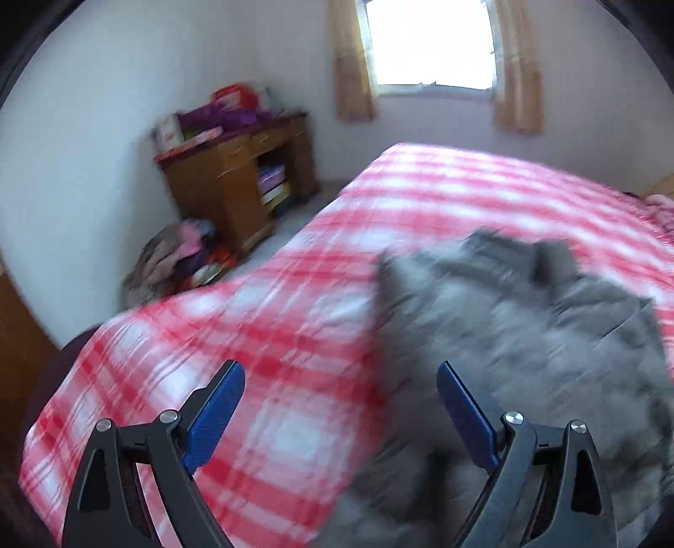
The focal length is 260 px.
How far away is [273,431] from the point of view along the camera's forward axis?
0.207 meters

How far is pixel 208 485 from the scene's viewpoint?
162 mm

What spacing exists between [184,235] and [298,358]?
4.499ft

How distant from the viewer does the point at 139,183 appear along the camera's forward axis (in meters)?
1.155

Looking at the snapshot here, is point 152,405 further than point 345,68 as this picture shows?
No

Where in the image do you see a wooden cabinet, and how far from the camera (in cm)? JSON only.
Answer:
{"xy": [236, 186], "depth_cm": 131.9}

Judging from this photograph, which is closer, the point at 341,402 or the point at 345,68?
the point at 341,402

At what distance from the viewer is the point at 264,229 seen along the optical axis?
1.638 metres

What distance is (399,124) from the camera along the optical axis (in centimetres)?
164.7

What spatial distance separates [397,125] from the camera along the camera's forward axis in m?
1.658

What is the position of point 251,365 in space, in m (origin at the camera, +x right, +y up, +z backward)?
(-0.096, -0.081, -0.268)

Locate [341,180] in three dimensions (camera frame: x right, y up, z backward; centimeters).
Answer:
(1.5, 96.2, -213.7)

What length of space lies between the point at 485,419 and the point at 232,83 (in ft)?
8.159

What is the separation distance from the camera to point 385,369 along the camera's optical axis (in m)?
0.224

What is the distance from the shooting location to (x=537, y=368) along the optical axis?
0.199 m

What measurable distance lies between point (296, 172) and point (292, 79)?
87.1cm

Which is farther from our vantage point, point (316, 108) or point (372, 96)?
point (316, 108)

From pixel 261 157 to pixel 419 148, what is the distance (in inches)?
45.65

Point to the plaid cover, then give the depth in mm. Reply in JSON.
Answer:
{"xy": [253, 337], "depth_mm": 301}
